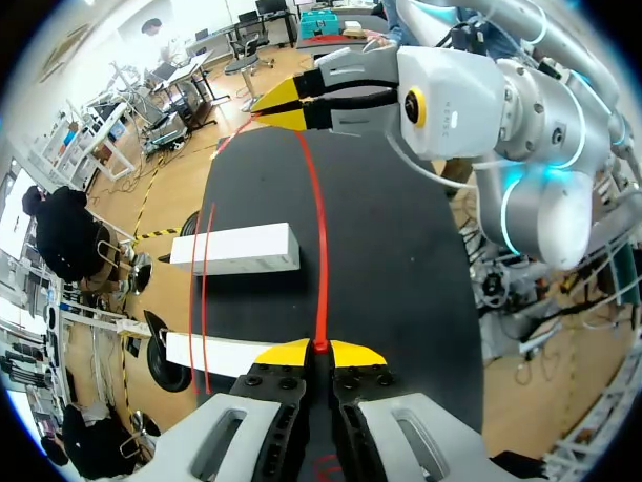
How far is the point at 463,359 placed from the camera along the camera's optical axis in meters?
0.36

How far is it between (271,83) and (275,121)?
290.7 centimetres

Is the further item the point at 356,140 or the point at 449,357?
the point at 356,140

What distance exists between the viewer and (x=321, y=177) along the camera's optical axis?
583 millimetres

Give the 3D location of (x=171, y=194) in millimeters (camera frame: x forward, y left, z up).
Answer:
(1706, 1388, 438)

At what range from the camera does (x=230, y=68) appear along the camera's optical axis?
5.000ft

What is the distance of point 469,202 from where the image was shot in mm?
1333

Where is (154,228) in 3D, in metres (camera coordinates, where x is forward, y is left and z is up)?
(1.584, 1.482, 0.122)

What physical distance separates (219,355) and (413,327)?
1.261 feet

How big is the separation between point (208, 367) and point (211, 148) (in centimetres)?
212.3

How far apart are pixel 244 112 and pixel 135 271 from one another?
1939mm

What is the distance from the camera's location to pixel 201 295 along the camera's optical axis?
0.49 m

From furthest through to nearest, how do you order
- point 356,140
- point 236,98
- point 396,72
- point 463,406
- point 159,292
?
1. point 236,98
2. point 159,292
3. point 356,140
4. point 463,406
5. point 396,72

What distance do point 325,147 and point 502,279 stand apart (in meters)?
1.14

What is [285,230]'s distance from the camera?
1.332ft

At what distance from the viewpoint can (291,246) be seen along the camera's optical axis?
43.3 centimetres

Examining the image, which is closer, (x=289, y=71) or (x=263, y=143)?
(x=263, y=143)

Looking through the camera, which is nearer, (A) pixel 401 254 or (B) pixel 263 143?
(A) pixel 401 254

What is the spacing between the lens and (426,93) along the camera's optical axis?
9.4 cm

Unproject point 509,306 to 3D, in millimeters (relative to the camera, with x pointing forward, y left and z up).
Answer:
(847, -1020, -347)

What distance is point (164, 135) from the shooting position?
186.5cm

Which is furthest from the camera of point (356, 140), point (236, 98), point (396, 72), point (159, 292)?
point (236, 98)

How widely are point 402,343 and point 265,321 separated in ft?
0.97
